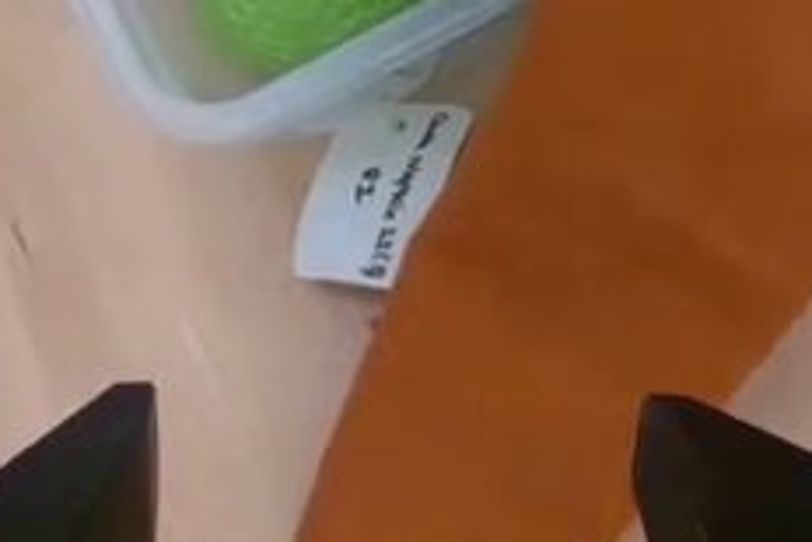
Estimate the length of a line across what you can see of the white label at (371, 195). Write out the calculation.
Actual size ≈ 4.9 cm
Endpoints: (328, 282), (415, 107)
Apparent size = √((415 − 328)² + (282 − 107)²) = 195 px
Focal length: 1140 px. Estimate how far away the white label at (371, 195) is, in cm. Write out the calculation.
Depth = focal length × actual size / apparent size = 1140 × 4.9 / 195 = 28.6 cm
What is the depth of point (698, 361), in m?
0.22
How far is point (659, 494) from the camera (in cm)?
10.2
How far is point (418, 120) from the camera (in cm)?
27.7
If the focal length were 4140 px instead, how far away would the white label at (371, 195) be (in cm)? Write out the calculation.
Depth = focal length × actual size / apparent size = 4140 × 4.9 / 195 = 104.0 cm
